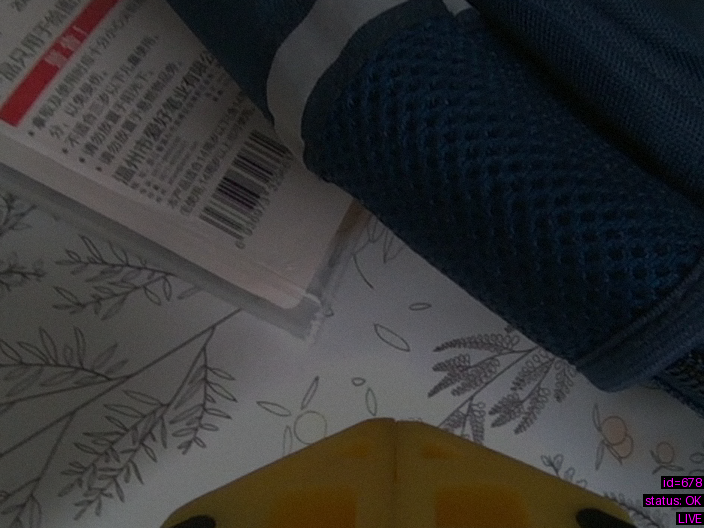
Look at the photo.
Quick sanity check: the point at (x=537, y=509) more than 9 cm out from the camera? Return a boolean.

false

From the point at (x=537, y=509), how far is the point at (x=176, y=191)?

approximately 12.9 cm

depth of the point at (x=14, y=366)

approximately 15.1 cm

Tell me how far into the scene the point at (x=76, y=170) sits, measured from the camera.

approximately 16.0 cm

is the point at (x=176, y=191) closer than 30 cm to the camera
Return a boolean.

true

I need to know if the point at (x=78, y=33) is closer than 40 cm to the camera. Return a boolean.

true

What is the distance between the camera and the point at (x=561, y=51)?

approximately 10.7 cm

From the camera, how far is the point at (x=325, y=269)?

approximately 17.5 cm

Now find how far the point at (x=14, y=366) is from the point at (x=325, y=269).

approximately 8.4 cm

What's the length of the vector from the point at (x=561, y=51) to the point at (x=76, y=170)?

approximately 12.7 cm

